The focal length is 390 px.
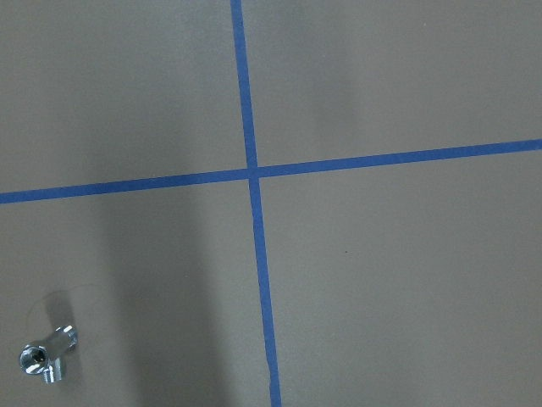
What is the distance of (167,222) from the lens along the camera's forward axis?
373mm

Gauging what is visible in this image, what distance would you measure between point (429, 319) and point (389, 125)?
193 millimetres

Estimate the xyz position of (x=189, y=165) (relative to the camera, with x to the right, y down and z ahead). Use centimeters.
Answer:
(-7.8, -3.5, 37.2)

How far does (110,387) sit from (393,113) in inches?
14.95

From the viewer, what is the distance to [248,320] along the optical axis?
37.8 centimetres

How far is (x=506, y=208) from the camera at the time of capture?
38.1 cm

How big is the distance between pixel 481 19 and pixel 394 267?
25.3 cm

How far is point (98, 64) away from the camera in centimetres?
36.6

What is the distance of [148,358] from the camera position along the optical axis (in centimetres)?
37.7

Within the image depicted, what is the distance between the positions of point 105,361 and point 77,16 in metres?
0.328

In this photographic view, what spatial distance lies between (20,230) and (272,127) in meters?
0.258

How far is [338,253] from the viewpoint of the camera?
1.241 ft

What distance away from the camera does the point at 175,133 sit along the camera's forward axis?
0.370 meters

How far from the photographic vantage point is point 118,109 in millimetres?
368

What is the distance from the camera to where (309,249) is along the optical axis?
1.238ft

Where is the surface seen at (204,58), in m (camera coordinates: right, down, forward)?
(-0.063, -0.135, 0.369)

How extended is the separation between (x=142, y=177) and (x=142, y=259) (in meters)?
0.078

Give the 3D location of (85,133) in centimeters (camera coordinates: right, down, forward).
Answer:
(-17.5, -6.5, 36.8)
